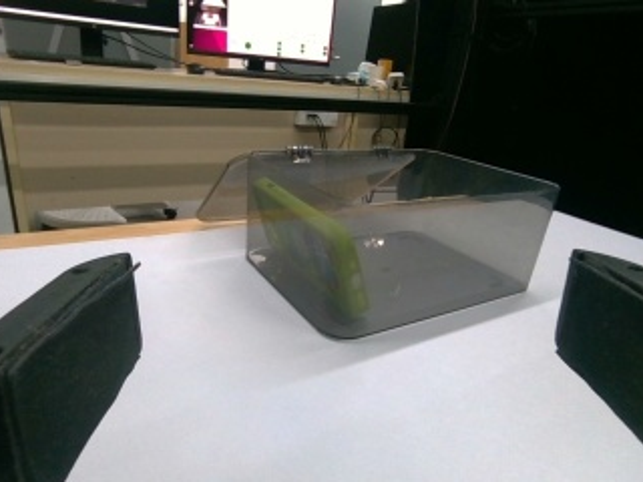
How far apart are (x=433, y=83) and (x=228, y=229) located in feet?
4.24

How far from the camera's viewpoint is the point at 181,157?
1455 millimetres

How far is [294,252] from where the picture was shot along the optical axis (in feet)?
1.05

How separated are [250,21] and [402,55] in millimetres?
766

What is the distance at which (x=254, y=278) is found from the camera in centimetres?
37.4

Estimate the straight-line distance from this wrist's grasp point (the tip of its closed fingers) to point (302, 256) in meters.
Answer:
0.20

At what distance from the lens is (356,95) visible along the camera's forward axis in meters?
1.73

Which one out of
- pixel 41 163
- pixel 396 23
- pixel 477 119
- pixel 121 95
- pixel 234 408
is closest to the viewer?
pixel 234 408

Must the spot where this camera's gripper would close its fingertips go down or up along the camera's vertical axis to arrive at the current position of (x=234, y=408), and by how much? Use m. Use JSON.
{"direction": "down", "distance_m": 0.083}

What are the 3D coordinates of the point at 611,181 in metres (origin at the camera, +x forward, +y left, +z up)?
(1.337, -0.869, 0.178)

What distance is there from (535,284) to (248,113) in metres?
1.27

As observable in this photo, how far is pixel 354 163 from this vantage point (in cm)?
45.4

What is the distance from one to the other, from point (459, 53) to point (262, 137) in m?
0.73

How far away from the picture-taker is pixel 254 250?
0.39 meters

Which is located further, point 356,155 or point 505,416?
point 356,155

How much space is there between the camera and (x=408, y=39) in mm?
2064

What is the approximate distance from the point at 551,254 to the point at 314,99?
92.9cm

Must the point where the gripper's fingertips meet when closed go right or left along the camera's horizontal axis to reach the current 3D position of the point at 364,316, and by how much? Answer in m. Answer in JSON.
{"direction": "right", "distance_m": 0.025}

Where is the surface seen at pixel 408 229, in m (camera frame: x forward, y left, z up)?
(0.290, -0.057, 0.007)

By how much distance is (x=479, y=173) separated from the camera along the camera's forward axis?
1.454ft

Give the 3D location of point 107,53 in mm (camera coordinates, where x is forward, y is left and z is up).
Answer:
(1876, 949, 832)

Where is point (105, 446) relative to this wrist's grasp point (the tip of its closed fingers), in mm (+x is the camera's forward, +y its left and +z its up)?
(85, 106, -89)

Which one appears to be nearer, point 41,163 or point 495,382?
point 495,382

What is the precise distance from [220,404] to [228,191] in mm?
261

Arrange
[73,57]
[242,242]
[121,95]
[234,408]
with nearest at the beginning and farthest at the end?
[234,408] → [242,242] → [121,95] → [73,57]

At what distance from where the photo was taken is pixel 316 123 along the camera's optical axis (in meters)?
1.66

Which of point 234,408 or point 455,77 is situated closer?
point 234,408
